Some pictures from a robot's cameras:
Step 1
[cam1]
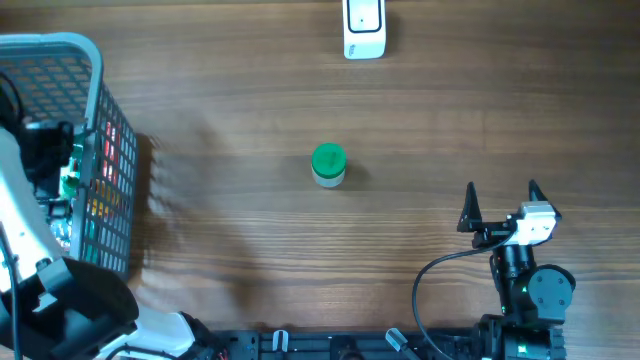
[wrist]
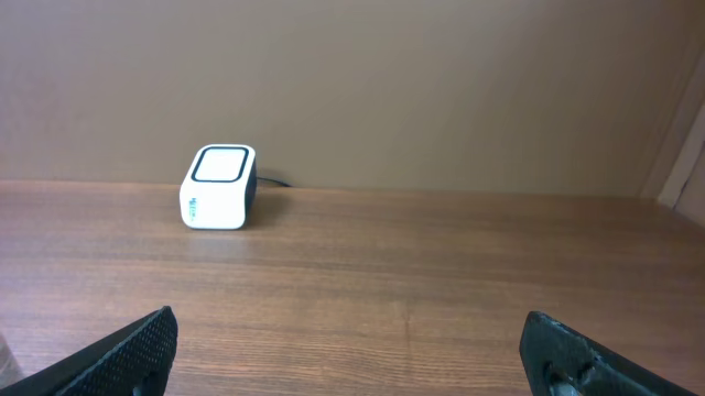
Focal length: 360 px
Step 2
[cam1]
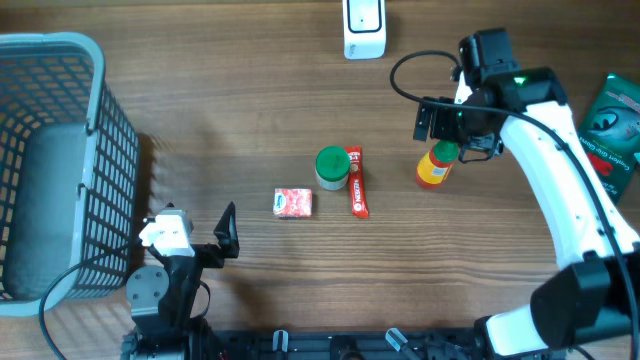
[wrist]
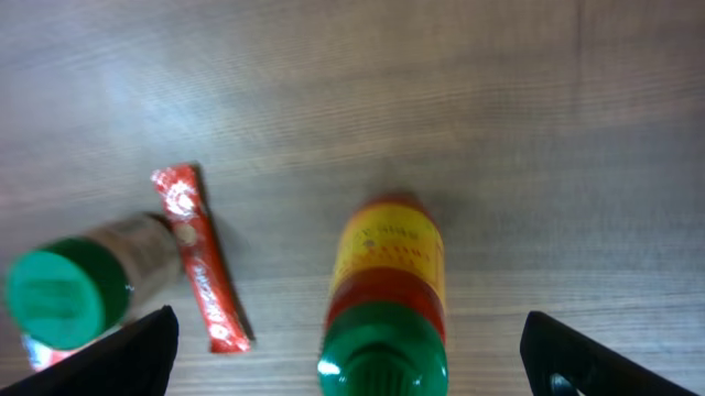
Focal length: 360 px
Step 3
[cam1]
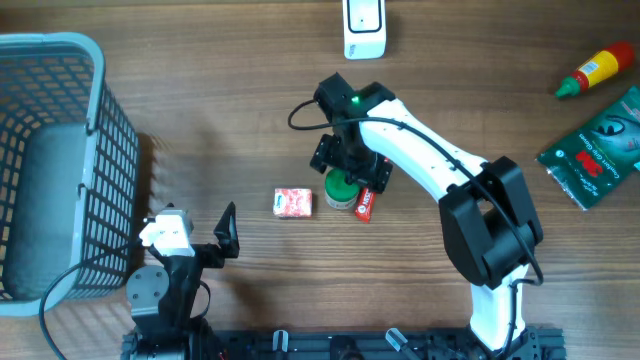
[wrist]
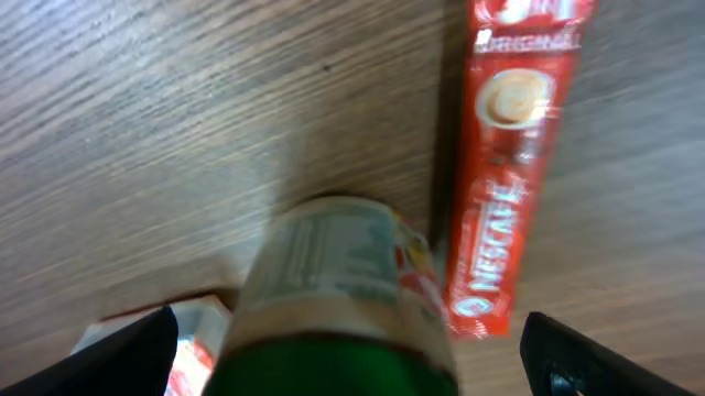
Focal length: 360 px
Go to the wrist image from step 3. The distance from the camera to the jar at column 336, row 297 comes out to 3.3 in.
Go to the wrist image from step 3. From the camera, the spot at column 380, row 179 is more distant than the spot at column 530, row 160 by 0.8 in.
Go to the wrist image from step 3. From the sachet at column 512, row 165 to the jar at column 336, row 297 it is 2.6 in.
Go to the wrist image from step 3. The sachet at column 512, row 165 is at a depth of 4.2 in.
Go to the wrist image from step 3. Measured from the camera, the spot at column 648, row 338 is 6.4 in away.
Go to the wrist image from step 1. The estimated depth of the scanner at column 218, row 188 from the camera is 19.1 in.
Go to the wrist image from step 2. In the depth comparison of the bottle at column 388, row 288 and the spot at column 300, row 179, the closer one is the bottle at column 388, row 288.
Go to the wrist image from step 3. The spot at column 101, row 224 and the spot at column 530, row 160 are 6.3 in apart.
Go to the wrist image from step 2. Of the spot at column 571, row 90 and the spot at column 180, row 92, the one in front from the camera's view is the spot at column 571, row 90.
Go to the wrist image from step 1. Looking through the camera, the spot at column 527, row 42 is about 21.5 in away.
